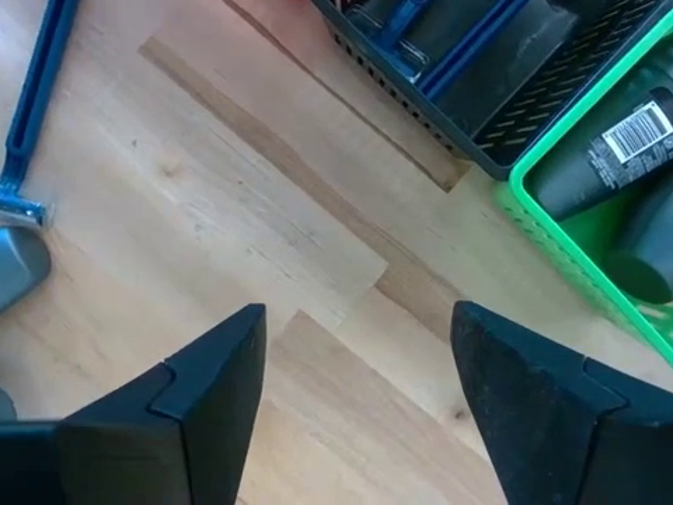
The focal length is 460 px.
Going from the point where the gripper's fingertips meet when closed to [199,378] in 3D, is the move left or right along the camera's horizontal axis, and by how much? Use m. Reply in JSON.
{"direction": "left", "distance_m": 0.029}

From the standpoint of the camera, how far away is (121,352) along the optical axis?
8.33 inches

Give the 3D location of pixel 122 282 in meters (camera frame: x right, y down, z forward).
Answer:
(-0.100, 0.014, 0.211)

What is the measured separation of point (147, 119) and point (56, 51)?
0.05 meters

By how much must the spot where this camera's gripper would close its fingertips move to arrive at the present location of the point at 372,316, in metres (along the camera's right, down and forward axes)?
(0.009, 0.013, 0.111)

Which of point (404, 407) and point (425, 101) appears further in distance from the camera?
point (404, 407)

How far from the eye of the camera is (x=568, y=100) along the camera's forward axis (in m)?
0.17

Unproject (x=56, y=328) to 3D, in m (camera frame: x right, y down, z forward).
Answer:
(-0.131, 0.036, 0.209)

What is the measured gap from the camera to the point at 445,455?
22.5 cm

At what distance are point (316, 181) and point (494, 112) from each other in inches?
3.58

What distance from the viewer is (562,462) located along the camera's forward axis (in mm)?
68

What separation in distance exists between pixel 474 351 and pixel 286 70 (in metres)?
0.17

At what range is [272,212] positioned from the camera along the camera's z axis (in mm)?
216

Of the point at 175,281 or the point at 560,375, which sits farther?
the point at 175,281

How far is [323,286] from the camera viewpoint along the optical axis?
0.716 feet

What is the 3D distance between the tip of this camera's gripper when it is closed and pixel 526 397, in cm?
4.1

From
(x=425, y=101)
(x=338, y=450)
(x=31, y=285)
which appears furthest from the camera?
(x=338, y=450)

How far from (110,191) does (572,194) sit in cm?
21.1

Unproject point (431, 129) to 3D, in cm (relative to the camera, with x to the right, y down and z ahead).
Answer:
(4.3, -5.5, 20.7)

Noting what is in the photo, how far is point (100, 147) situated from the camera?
0.684ft

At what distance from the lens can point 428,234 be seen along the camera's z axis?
222 millimetres

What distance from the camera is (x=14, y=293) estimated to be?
0.19 m

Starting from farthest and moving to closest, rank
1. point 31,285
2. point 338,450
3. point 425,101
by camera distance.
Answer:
1. point 338,450
2. point 31,285
3. point 425,101

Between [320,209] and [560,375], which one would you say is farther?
[320,209]

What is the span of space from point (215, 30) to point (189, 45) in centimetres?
1.4

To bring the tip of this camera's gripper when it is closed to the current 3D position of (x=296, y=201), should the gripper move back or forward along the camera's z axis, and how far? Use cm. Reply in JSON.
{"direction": "forward", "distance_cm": 10.7}

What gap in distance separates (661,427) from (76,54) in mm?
247
